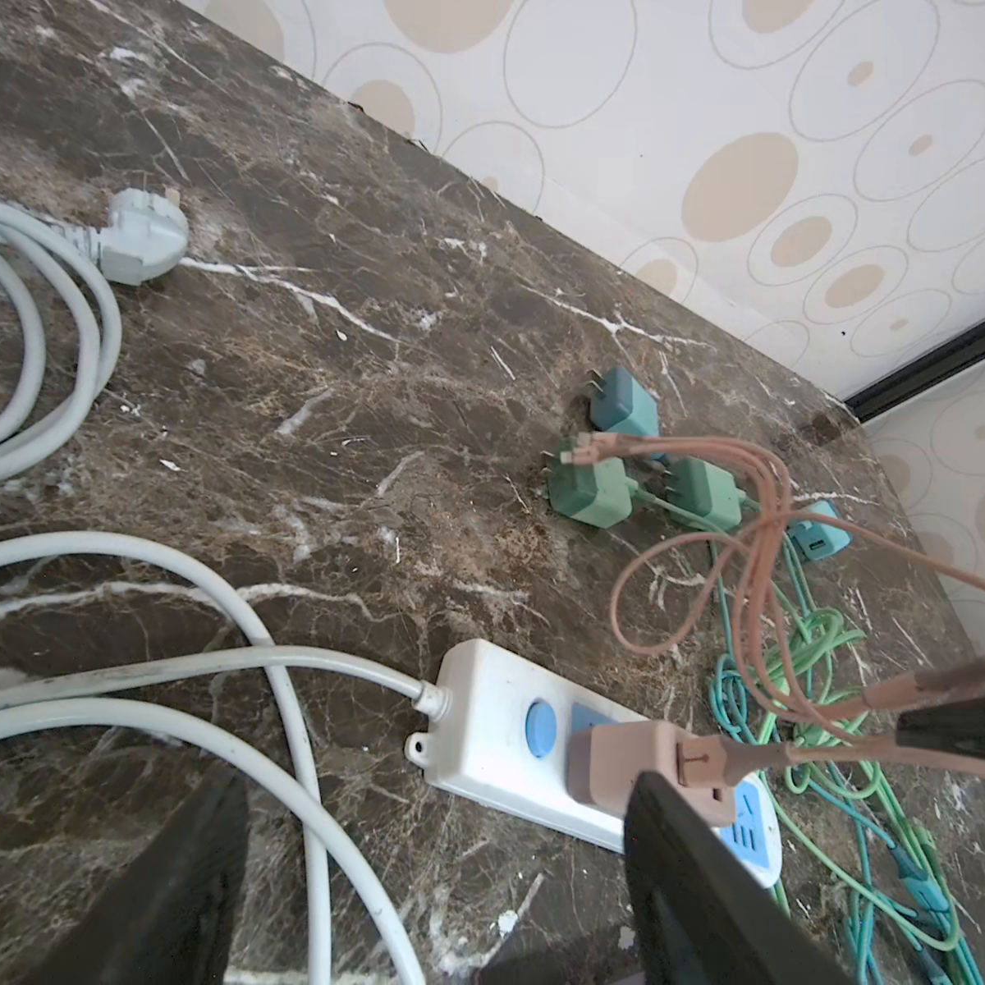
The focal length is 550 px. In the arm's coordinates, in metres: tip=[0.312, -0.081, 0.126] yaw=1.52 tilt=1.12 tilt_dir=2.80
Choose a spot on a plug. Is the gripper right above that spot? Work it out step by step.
Plug: at (624, 408)
Spot straight below the gripper: (242, 846)
Gap right in the picture ≈ 0.204 m
Gap up in the picture ≈ 0.239 m
Picture right, in the arm's axes = (cos(yaw), sin(yaw)) = (cos(1.52), sin(1.52)) = (0.051, 0.999)
Picture up, in the arm's axes = (-sin(yaw), cos(yaw)) = (-0.999, 0.051)
Move = gap right × picture right + gap up × picture up = 0.204 × (0.051, 0.999) + 0.239 × (-0.999, 0.051) = (-0.228, 0.216) m
Target = tip + move = (0.312, -0.081) + (-0.228, 0.216) = (0.084, 0.135) m
Length of the move = √((-0.228)² + 0.216²) = 0.314 m
Lined up (within 0.02 m)? 0.314 ≥ 0.02, so no
